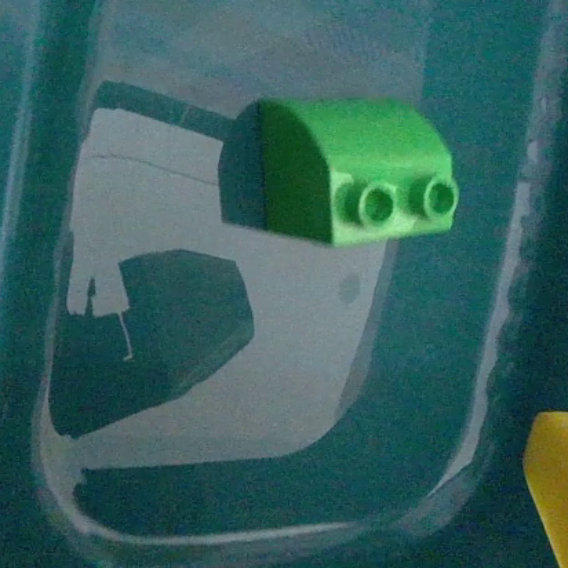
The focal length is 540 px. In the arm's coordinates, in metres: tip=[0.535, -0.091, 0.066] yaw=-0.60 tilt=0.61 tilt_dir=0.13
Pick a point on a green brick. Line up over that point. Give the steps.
Green brick: pixel (348, 168)
Going straight down, the gripper lands at: (175, 378)
Offset right in the picture ≈ 0.027 m
Offset up in the picture ≈ 0.049 m
Picture right, in the arm's axes = (cos(yaw), sin(yaw)) = (cos(-0.60), sin(-0.60)) = (0.825, -0.565)
Picture up, in the arm's axes = (-sin(yaw), cos(yaw)) = (0.565, 0.825)
Move = offset right × picture right + offset up × picture up = 0.027 × (0.825, -0.565) + 0.049 × (0.565, 0.825) = (0.050, 0.025) m
Target = tip + move = (0.535, -0.091) + (0.050, 0.025) = (0.585, -0.066) m
Length of the move = √(0.050² + 0.025²) = 0.056 m
Lined up already (within 0.02 m)? 0.056 ≥ 0.02, so no
